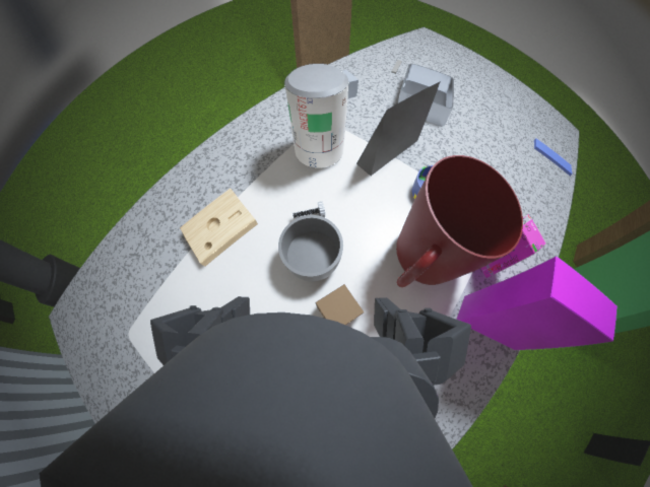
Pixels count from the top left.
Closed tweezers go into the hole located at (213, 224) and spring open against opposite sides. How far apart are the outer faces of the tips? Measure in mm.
Approximately 18 mm.
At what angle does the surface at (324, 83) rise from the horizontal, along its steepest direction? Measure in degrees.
Approximately 0 deg.
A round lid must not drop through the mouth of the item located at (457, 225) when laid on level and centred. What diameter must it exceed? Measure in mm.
Approximately 91 mm.
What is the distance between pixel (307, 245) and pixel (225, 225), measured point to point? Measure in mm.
Approximately 99 mm.
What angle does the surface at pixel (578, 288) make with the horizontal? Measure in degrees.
Approximately 0 deg.
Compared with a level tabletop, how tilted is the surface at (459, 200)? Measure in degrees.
Approximately 87 deg.
